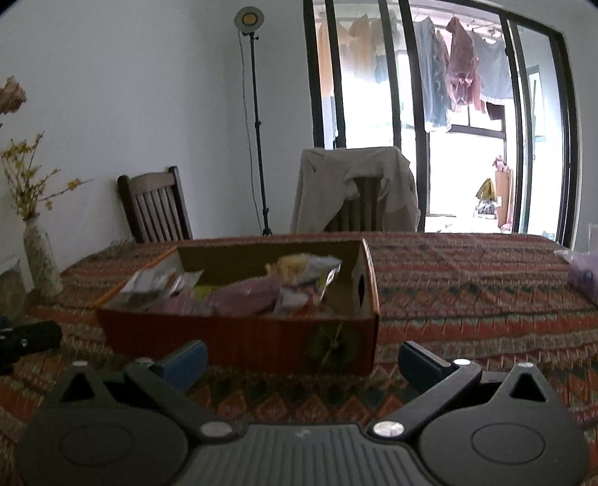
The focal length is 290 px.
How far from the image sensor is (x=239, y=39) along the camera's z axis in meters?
1.603

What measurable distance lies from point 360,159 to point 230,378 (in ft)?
3.625

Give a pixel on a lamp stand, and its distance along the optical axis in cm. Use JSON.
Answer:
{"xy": [257, 122], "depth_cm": 170.6}

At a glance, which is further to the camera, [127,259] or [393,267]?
[127,259]

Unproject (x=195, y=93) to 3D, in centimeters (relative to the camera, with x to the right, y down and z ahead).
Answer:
(-58.4, -86.8, 144.9)

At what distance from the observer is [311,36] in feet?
5.750

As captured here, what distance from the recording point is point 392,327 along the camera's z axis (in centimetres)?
33.6

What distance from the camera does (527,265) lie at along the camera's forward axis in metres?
0.466

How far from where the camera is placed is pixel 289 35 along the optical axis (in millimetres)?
1727

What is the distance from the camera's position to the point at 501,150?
3.120 metres

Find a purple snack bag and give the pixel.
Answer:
(593, 279)

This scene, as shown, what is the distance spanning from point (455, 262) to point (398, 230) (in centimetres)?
70.4

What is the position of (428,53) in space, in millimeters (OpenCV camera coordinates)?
(1121, -1722, 2033)

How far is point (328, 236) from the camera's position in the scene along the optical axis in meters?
0.725

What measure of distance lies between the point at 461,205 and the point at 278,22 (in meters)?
3.019

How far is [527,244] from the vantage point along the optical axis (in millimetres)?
587

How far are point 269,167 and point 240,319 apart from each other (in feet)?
5.965

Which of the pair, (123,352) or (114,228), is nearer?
(123,352)

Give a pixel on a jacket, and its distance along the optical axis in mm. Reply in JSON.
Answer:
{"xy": [354, 190], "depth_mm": 1229}
